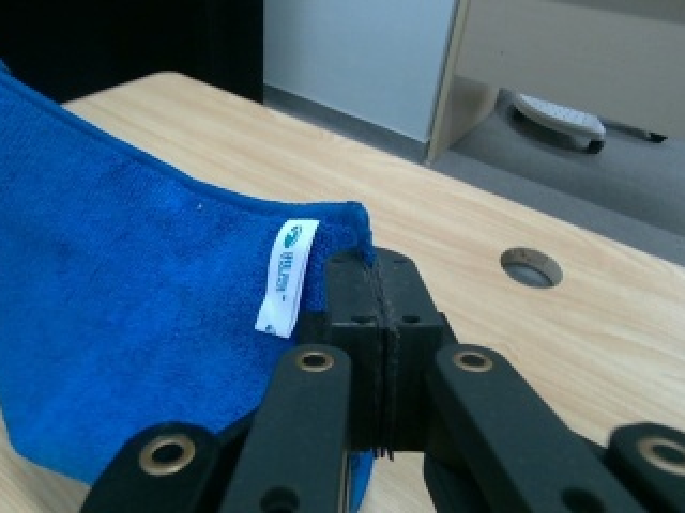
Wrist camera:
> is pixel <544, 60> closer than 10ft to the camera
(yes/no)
yes
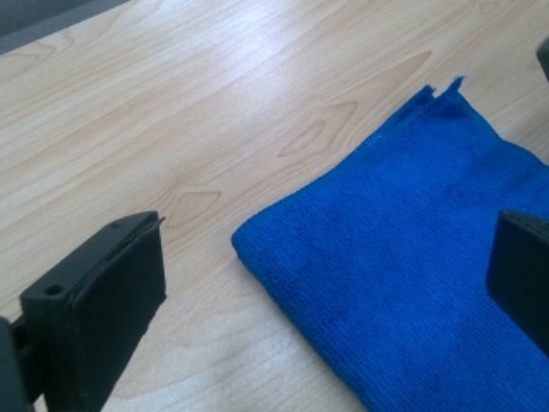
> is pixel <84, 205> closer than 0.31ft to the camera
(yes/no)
no
